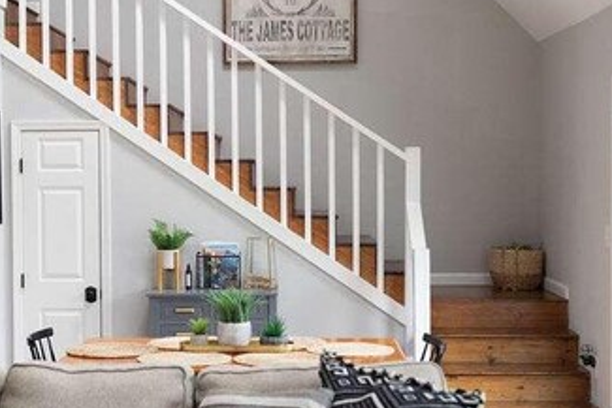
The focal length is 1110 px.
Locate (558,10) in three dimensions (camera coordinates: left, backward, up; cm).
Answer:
(-159, -720, 123)

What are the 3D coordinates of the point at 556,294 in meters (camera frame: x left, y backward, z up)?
(-1.66, -7.56, -0.60)

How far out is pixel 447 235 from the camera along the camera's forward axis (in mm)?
8384

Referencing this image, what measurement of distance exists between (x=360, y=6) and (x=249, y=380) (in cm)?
528

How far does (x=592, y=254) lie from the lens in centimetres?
674

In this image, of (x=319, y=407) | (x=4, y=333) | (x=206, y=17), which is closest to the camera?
(x=319, y=407)

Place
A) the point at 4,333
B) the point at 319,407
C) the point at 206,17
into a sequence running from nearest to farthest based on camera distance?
the point at 319,407
the point at 4,333
the point at 206,17

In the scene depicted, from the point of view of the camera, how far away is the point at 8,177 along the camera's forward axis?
6.68 meters

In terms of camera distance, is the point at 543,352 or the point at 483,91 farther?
the point at 483,91

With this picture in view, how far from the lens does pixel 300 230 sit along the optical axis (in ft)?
23.3

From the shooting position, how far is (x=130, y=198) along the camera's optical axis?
681cm

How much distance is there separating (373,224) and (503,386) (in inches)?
76.2

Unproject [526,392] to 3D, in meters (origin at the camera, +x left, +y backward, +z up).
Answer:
(-1.32, -6.82, -1.13)

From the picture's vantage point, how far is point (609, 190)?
6.39 metres

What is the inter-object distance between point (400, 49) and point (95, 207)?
2792 mm

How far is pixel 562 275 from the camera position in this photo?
7488 millimetres

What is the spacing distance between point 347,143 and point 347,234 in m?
0.68

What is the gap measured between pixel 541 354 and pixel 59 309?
301 cm

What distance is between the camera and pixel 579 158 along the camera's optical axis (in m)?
7.12

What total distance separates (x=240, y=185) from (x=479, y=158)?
222 cm

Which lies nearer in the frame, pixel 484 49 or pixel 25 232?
pixel 25 232

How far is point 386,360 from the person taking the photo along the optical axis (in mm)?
4725
